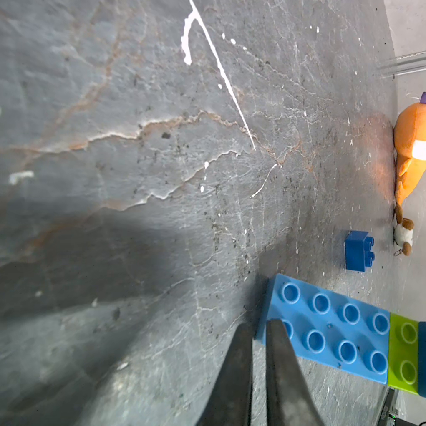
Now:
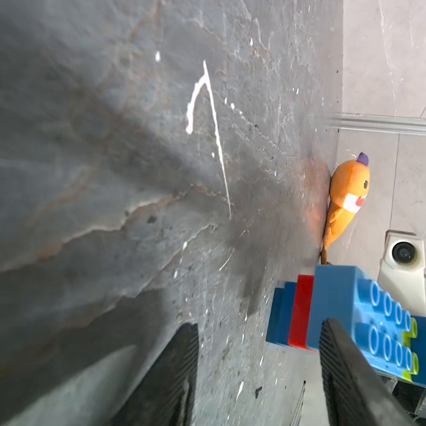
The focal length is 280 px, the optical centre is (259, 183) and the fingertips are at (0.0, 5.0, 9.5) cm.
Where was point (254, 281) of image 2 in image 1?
[299, 217]
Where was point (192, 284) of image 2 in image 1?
[222, 202]
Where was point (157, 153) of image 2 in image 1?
[158, 79]
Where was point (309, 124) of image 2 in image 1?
[344, 66]
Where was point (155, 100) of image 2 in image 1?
[146, 33]
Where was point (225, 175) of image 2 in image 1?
[238, 107]
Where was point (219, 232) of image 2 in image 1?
[244, 160]
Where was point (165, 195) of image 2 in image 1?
[175, 116]
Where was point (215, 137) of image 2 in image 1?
[218, 70]
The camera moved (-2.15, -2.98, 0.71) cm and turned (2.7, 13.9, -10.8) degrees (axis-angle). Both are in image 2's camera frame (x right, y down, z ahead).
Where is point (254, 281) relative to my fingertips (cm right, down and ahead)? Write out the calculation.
Same point in image 1: (299, 217)
Lens distortion: small, but non-square pixels can throw off triangulation
Depth ≈ 19.0 cm
Right of the camera ≈ -0.3 cm
Down from the camera ≈ 6.2 cm
From the fingertips = (right, down, depth) − fingertips = (-0.3, 6.2, 19.0) − (0.0, 5.0, 9.5) = (-0.3, 1.2, 9.5) cm
Is that point where the fingertips would close? no
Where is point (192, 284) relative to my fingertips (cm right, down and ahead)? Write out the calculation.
Same point in image 1: (222, 202)
Lens distortion: small
With the camera's turn undone = (222, 202) rotated by (-2.7, -13.9, 10.8) degrees = (145, 202)
Disparity in y = 202 − 284 = -82 px
Pixels from centre = 202 − 183 = 19 px
Depth = (focal length × move down − pixels from centre × move ahead) ÷ disparity = (280 × (-2.98) − 19 × 0.71) ÷ (-82) = (-834.4 − 13.49) ÷ (-82) = -847.89 ÷ (-82) = 10.3 cm
Right of the camera ≈ -2.5 cm
Down from the camera ≈ 3.5 cm
From the fingertips = (right, down, depth) − fingertips = (-2.5, 3.5, 10.3) − (0.0, 5.0, 9.5) = (-2.5, -1.5, 0.8) cm
Is that point where the fingertips would close? maybe
